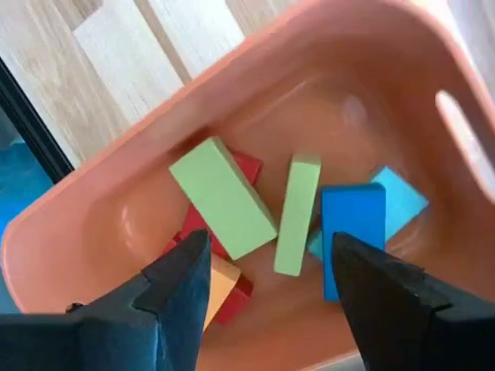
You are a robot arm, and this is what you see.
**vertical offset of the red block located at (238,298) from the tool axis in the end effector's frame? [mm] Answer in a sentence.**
The gripper's vertical error to the red block located at (238,298), expressed in its own frame, is 75 millimetres down.

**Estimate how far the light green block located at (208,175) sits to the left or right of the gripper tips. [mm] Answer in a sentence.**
The side offset from the fingertips to the light green block located at (208,175) works out to 27 millimetres to the left.

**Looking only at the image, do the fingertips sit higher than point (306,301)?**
Yes.

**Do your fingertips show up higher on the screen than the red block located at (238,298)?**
Yes.

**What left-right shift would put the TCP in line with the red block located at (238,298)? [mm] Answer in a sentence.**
Taken left-right from the claw, the red block located at (238,298) is located 12 millimetres to the left.

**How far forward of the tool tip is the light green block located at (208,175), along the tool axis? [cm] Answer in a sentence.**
Depth-wise, along the approach, the light green block located at (208,175) lies in front of the fingers by 6.8 centimetres.

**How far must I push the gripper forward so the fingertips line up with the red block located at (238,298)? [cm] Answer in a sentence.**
The remaining forward travel before the fingers are even with the red block located at (238,298) is 6.8 centimetres.

